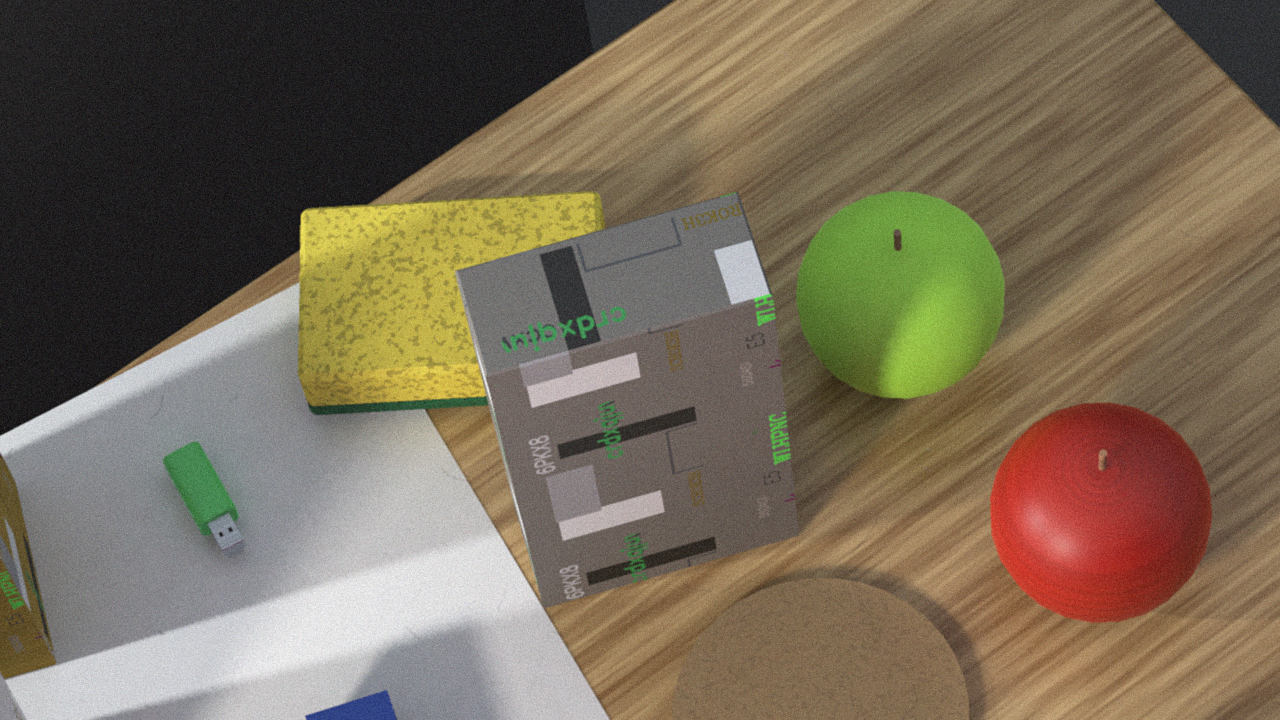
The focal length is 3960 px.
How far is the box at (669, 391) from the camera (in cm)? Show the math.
Actual span ≈ 8.9 cm
Opposite edges: (498, 440), (779, 361)
Span in pixels = √((779 − 498)² + (440 − 361)²) = 292 px
Distance from the camera = focal length × actual span / span in pixels = 3960 × 8.9 / 292 = 120.7 cm
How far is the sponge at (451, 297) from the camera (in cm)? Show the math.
Actual span ≈ 7.2 cm
Opposite edges: (445, 200), (458, 406)
Span in pixels = √((458 − 445)² + (406 − 200)²) = 206 px
Distance from the camera = focal length × actual span / span in pixels = 3960 × 7.2 / 206 = 138.4 cm
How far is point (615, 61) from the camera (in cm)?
141.6
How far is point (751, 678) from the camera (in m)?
1.30
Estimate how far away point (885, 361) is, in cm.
130.0
